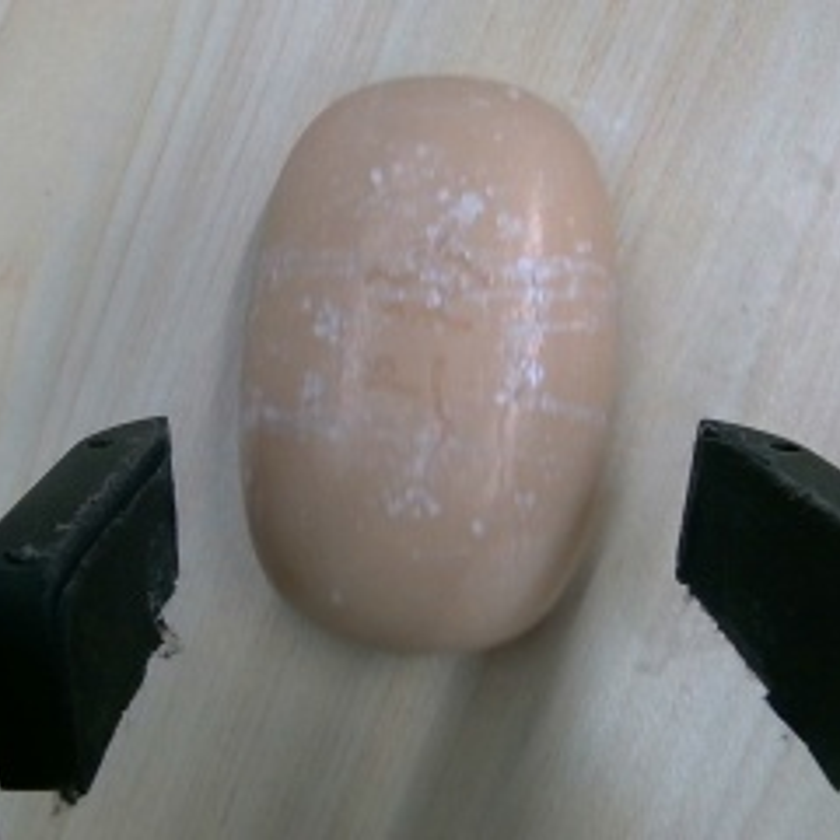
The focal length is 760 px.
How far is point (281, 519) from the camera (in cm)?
11.5
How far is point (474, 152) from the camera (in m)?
0.11
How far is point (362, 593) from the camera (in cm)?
11.2
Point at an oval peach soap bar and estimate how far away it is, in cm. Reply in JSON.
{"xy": [432, 341], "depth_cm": 11.1}
